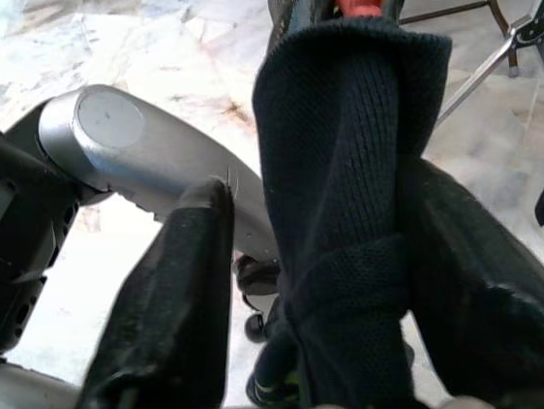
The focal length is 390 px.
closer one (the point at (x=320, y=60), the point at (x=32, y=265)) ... point at (x=320, y=60)
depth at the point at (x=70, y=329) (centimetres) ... 87.1
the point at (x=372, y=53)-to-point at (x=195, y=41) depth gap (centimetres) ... 122.9
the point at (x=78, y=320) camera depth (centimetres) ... 87.8
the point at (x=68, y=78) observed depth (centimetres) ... 131.7
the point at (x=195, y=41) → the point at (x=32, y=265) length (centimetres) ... 122.2
